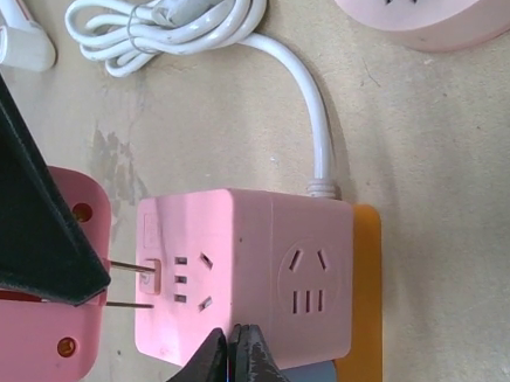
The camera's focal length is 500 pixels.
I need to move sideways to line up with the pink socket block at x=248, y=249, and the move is 3mm right.
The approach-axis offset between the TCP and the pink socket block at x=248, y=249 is 22mm.
